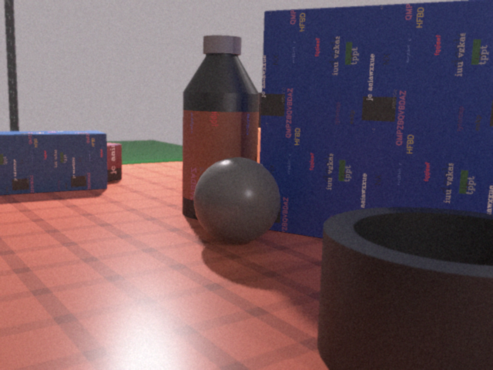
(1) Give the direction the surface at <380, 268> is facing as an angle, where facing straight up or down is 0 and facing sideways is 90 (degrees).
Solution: 90
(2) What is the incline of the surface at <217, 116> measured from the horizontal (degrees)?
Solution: 90
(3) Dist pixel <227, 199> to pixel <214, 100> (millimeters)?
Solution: 103
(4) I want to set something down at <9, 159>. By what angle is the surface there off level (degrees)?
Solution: 90
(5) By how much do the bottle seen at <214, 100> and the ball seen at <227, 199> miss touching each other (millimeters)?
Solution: 30
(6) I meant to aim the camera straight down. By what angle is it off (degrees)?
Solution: 80
